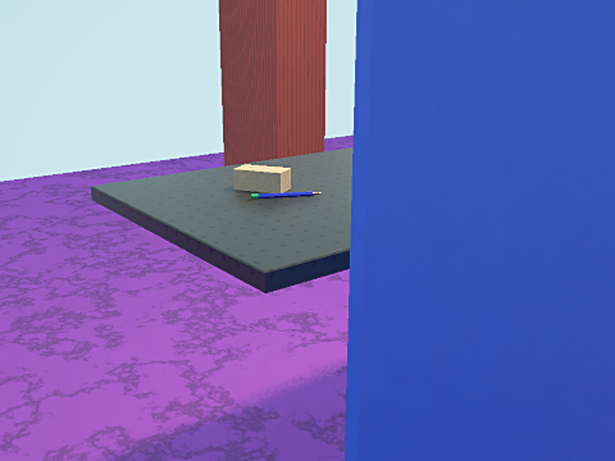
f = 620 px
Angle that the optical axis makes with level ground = 17°
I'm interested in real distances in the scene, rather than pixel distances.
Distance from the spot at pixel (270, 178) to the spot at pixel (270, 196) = 44 mm
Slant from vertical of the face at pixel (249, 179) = 0°
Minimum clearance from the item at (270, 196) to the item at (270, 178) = 18 mm
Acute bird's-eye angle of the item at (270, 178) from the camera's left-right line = 22°
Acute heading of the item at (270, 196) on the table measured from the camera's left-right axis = 12°
